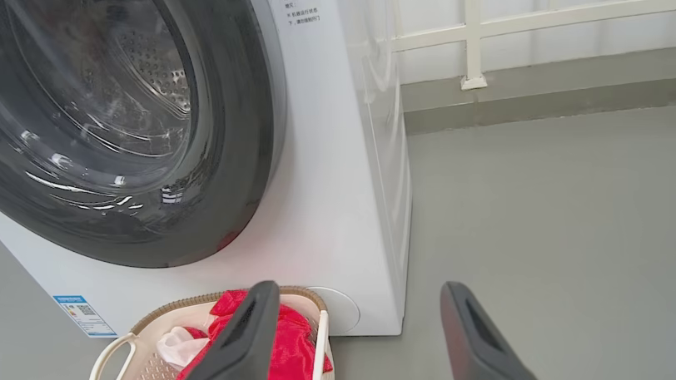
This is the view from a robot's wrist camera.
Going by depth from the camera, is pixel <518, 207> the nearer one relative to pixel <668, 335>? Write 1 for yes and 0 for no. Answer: 0
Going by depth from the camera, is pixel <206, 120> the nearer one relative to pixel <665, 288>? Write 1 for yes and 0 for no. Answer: 1
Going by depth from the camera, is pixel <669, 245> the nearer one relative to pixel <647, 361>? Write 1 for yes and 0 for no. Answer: 0
